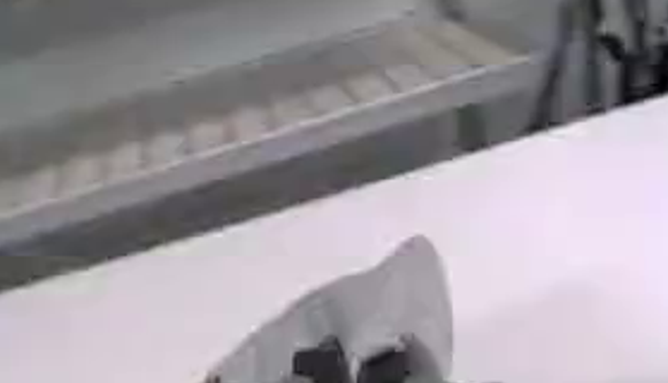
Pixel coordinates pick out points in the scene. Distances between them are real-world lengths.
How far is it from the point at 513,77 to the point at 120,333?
2.274 feet

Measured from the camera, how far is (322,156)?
138.8 cm

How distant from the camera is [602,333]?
41.9 cm

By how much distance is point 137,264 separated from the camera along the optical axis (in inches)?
23.93

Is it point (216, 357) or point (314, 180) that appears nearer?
point (216, 357)

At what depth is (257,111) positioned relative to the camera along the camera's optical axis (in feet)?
3.701

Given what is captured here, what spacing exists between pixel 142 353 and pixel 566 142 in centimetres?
37.0

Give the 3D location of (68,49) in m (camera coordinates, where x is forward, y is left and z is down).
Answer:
(1.259, 0.433, -0.231)

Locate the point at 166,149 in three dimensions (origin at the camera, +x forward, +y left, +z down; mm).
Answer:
(1065, 229, -57)

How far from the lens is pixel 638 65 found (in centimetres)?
120.6

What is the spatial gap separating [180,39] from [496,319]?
3.191ft

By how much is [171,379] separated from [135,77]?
921 mm

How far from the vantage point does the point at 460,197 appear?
0.594m

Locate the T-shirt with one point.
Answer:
[360,307]

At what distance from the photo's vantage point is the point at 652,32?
1201 millimetres

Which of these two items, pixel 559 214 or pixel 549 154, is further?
pixel 549 154

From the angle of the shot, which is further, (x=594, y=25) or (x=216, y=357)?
(x=594, y=25)

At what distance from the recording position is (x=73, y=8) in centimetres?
124.0
